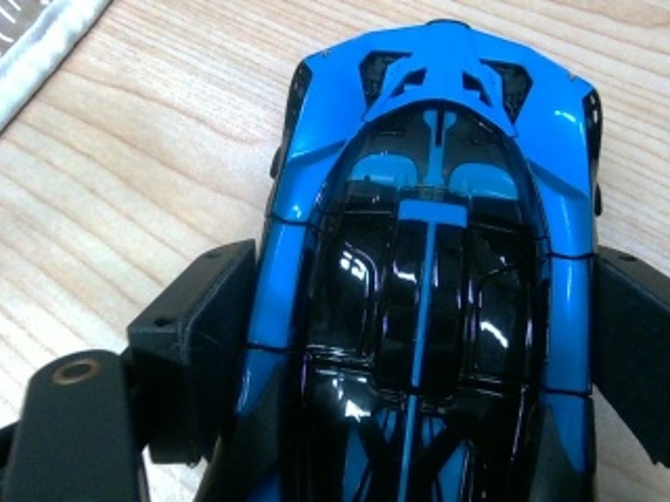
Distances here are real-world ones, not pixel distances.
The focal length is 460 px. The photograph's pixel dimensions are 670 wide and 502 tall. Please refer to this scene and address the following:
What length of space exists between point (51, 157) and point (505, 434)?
129 mm

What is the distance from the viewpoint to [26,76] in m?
0.135

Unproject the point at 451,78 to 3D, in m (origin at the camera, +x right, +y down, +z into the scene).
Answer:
(0.022, -0.033, 0.086)

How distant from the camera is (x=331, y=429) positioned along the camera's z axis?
6.9cm

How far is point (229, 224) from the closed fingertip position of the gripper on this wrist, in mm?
45

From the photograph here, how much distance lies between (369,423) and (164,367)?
3.0 centimetres

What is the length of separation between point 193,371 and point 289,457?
20 mm

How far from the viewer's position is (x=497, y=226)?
7.6 centimetres

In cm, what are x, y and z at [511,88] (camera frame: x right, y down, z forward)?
(3.4, -3.1, 8.5)

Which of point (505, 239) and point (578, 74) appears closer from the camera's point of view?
point (505, 239)

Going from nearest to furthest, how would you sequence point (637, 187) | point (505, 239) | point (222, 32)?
1. point (505, 239)
2. point (637, 187)
3. point (222, 32)

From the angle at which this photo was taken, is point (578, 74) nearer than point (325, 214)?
No

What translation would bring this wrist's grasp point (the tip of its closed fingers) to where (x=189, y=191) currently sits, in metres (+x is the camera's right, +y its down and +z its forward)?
(-0.054, -0.022, 0.009)

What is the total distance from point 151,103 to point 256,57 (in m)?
0.032

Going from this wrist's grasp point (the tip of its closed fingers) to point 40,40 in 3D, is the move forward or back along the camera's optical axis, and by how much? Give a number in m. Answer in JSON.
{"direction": "forward", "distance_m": 0.027}

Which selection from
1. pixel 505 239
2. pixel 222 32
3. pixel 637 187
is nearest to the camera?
pixel 505 239

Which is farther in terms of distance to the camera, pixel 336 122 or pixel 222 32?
pixel 222 32

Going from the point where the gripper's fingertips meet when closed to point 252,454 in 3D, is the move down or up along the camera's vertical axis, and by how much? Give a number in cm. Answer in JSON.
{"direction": "down", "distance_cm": 2.4}

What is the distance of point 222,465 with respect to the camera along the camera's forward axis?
2.72 inches

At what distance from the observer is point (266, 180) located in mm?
120

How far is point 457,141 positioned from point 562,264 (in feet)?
0.094

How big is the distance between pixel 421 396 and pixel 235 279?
3.6 cm

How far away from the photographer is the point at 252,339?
7.6cm

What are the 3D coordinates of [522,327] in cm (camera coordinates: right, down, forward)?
(3.0, 1.2, 7.1)

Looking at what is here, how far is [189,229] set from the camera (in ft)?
0.383

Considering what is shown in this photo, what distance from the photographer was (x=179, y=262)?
0.114 metres

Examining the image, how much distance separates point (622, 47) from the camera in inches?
4.95
